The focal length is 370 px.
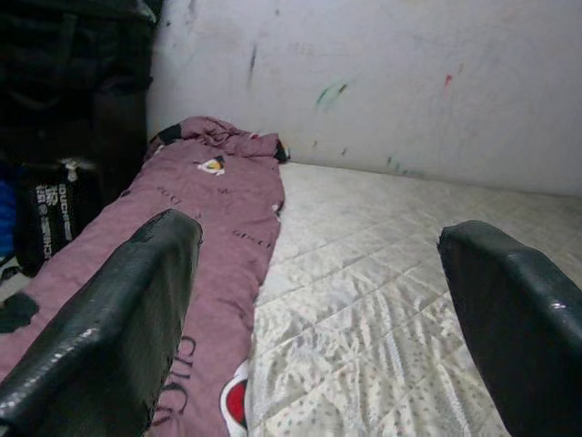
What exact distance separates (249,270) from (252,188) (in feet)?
1.29

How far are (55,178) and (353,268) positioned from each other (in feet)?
3.12

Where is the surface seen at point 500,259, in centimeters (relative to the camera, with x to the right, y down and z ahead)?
(4.3, 0.9, 7.6)

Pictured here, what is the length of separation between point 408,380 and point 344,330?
12.8 cm

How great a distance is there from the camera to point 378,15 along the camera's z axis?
4.160 feet

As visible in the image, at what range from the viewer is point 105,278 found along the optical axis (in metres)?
0.07

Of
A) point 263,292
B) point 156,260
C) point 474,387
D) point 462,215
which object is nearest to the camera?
point 156,260

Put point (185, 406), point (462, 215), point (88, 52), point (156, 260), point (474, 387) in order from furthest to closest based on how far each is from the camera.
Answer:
point (462, 215)
point (88, 52)
point (474, 387)
point (185, 406)
point (156, 260)

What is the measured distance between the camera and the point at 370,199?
120.7 cm

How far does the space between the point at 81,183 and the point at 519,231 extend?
137.1 centimetres

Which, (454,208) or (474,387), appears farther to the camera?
(454,208)

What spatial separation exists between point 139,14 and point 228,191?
700mm

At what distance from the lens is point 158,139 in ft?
4.42

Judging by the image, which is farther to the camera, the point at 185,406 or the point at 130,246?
the point at 185,406

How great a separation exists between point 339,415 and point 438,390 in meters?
0.17

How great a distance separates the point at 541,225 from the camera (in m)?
1.20

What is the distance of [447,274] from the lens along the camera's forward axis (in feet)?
0.34

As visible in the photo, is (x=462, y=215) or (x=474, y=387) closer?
(x=474, y=387)

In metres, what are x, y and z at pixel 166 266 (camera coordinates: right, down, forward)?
(-0.026, 0.011, 0.076)

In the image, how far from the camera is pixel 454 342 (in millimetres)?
645

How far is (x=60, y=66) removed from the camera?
958mm

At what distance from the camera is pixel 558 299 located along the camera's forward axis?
63 mm

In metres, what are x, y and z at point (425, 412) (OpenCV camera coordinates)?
(0.185, 0.274, 0.511)
